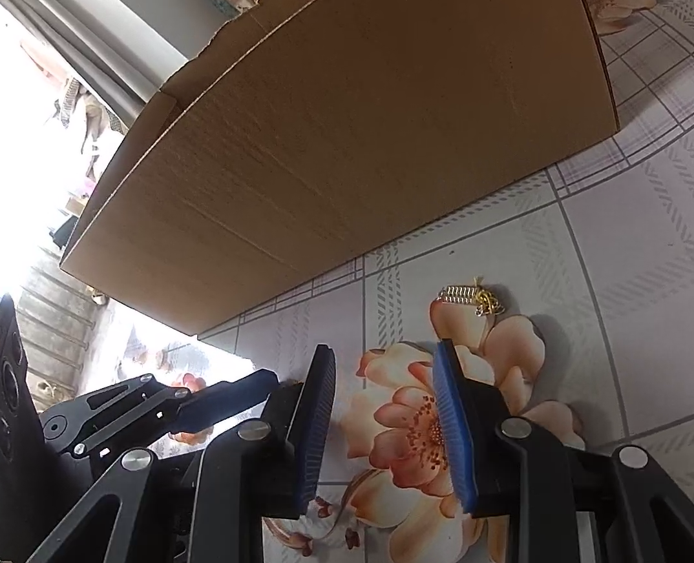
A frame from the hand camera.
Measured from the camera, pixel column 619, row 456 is 60 millimeters away.
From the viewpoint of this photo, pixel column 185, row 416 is 171 millimeters away.
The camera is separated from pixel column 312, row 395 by 95 millimeters.
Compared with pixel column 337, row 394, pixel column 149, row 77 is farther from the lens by 1402 millimeters.
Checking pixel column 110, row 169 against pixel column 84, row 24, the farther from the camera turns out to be pixel column 84, row 24.
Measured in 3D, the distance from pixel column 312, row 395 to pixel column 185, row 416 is 109 millimeters.
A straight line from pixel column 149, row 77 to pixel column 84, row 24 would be 466 millimeters long.
